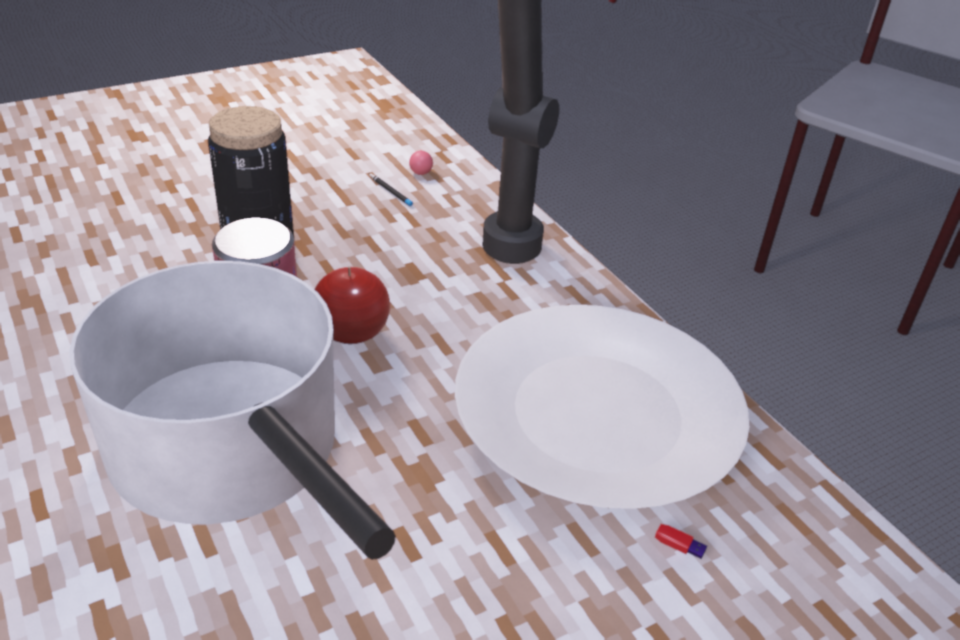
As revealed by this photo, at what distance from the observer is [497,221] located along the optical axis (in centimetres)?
101.8

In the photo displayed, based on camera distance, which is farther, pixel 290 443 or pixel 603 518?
pixel 603 518

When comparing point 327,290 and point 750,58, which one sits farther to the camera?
point 750,58

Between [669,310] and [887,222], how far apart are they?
2.780 ft

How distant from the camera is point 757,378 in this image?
81.33 inches

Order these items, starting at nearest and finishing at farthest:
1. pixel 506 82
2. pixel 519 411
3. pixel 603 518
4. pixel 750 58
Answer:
pixel 603 518 < pixel 519 411 < pixel 506 82 < pixel 750 58

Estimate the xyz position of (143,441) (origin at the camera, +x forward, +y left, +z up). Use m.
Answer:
(0.662, 0.244, -0.088)

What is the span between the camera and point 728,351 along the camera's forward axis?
2.136 m

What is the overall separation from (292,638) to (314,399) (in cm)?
17.6

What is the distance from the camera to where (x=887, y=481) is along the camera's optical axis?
1.840 m

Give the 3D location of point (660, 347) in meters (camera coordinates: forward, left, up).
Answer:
(0.899, -0.177, -0.027)

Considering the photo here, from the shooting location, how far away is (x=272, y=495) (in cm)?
72.6

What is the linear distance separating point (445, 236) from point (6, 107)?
0.664 metres

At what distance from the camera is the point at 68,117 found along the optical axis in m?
1.236

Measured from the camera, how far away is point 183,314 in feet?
2.685

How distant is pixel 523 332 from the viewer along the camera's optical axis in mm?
901

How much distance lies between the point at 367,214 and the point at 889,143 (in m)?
1.421
